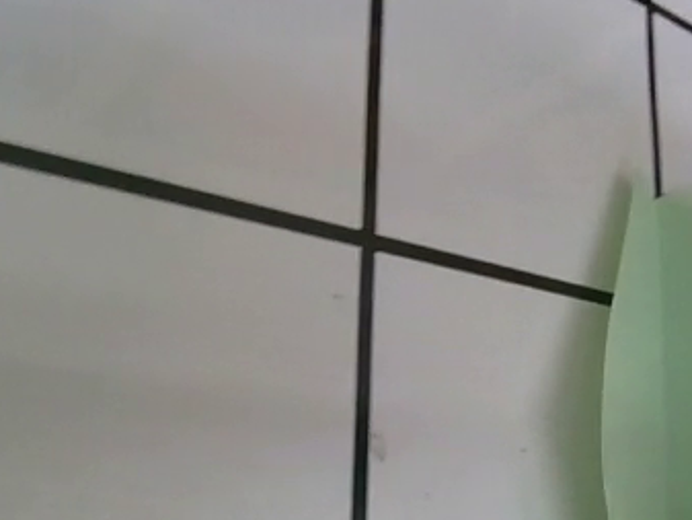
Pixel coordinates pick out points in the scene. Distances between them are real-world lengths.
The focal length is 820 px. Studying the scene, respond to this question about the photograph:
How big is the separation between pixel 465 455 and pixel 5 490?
93mm

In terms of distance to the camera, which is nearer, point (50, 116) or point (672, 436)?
point (50, 116)

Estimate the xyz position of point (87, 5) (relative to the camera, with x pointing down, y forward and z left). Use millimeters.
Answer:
(-46, 159, 47)

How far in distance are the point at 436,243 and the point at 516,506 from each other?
6.4 cm

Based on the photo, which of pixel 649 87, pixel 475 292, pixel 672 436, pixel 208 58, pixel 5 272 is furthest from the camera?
pixel 649 87

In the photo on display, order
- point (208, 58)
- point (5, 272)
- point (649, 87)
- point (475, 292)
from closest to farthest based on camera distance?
point (5, 272)
point (208, 58)
point (475, 292)
point (649, 87)

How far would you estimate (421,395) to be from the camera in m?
0.17

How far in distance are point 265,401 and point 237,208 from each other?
1.50 inches

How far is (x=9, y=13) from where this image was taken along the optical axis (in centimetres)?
15.1

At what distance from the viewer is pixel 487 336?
189 mm

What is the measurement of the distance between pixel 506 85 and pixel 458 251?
0.166 ft

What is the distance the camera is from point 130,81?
0.16 m

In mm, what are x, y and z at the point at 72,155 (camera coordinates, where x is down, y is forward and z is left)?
(-18, 150, 47)

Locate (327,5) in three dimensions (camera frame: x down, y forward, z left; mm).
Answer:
(-56, 188, 4)

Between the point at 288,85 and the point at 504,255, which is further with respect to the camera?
the point at 504,255

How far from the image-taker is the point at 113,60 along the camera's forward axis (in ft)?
0.52

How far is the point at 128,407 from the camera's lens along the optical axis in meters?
0.14

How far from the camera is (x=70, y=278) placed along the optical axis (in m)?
0.14

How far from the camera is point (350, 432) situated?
0.16 meters

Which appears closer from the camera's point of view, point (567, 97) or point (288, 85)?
point (288, 85)

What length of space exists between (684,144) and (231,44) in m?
0.15

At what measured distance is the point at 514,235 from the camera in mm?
201

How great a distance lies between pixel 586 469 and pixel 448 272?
0.06 m
